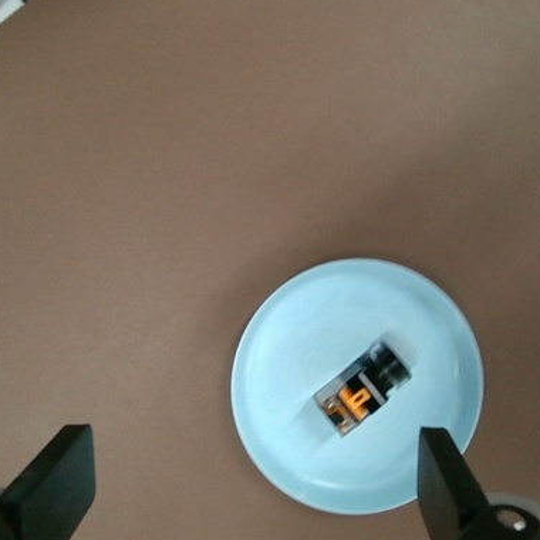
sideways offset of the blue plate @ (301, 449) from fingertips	Right 18 millimeters
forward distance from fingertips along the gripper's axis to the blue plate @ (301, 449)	238 millimeters
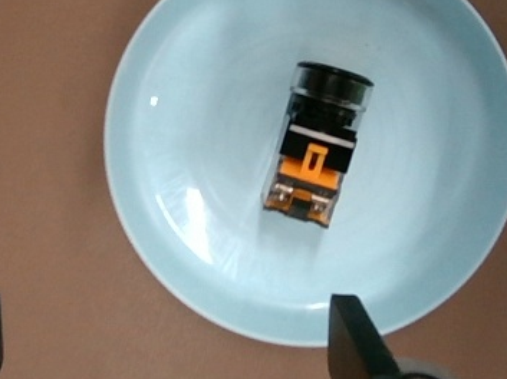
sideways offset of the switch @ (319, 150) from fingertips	Right 59 millimeters
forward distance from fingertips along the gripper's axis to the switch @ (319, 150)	71 millimeters
